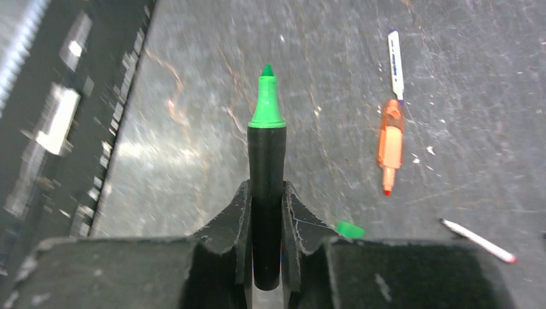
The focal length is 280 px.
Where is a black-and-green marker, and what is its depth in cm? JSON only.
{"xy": [268, 125], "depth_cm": 11.1}
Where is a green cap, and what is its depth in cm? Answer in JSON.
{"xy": [355, 232], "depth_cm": 27.5}
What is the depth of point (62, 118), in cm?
28.7
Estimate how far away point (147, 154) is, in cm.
28.8
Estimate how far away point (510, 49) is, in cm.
39.6
